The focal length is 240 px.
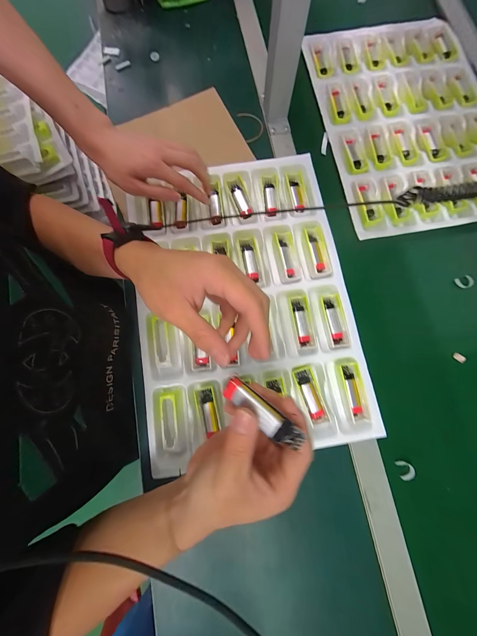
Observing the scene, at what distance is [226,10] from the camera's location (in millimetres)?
515

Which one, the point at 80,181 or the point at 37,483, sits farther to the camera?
the point at 80,181

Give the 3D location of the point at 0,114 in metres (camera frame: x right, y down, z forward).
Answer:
(-0.426, -0.364, 0.420)

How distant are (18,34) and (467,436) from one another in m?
1.334

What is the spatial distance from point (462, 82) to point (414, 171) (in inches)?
9.33

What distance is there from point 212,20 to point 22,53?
49.9cm

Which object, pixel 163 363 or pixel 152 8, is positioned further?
pixel 152 8

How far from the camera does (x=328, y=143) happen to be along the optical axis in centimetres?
44.3

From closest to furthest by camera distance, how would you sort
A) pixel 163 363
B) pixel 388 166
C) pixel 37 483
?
pixel 37 483
pixel 163 363
pixel 388 166

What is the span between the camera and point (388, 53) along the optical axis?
0.466m

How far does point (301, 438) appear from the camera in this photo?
16.4 cm

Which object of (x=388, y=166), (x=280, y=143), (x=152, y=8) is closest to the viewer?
(x=388, y=166)

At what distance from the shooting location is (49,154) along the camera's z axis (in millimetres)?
447

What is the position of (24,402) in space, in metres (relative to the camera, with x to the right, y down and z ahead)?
(-0.167, 0.066, 0.183)

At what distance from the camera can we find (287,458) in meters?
0.178

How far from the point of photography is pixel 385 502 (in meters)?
0.313

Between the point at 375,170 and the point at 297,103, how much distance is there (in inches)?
10.01

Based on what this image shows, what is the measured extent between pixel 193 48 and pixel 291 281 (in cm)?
55.4

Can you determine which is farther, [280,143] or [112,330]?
[280,143]

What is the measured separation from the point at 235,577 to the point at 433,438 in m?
0.912

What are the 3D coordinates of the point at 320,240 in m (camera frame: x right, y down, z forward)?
(0.132, -0.124, 0.380)

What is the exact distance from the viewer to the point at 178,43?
499mm

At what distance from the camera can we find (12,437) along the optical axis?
172 mm
